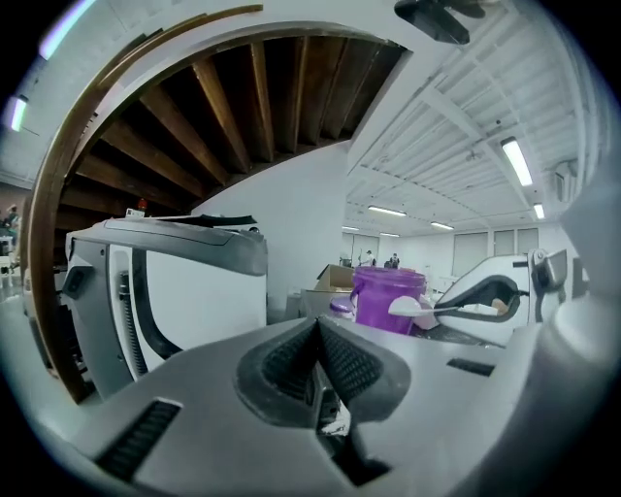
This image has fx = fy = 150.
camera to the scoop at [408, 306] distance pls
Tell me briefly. The depth is 16 centimetres.
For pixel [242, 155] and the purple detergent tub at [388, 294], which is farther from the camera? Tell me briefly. Pixel [242, 155] is the more distant one.
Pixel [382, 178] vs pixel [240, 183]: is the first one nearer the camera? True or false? false
